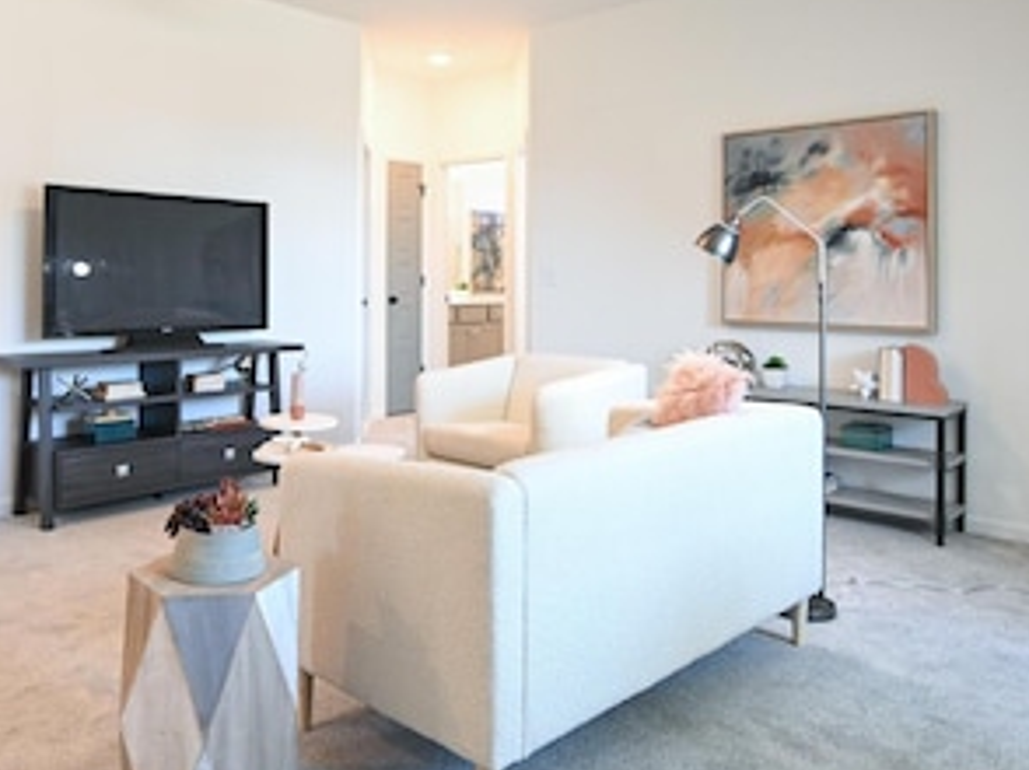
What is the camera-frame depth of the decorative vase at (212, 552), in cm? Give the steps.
Edges: (169, 567), (268, 557)
True size across the line of sight ≈ 18.8 cm
Size in the image = sqrt((268 - 169)^2 + (567 - 557)^2) = 100 px
Focal length ≈ 920 px
Depth = focal length * true size / size in the image = 920 * 18.8 / 100 = 173.0 cm
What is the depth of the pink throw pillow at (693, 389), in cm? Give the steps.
Edges: (655, 396), (749, 376)
True size across the line of sight ≈ 28.7 cm
Size in the image = sqrt((749 - 655)^2 + (396 - 376)^2) = 96 px
Depth = focal length * true size / size in the image = 920 * 28.7 / 96 = 275.0 cm
